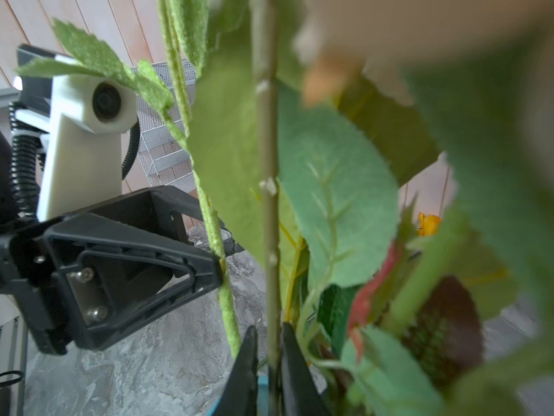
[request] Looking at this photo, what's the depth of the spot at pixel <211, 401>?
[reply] 33 centimeters
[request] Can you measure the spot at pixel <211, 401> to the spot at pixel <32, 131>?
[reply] 37 centimeters
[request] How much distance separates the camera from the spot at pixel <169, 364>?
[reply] 38 centimeters
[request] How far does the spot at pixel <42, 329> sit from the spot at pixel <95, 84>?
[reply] 12 centimeters
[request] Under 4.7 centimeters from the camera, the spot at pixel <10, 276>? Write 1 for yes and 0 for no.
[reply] 0
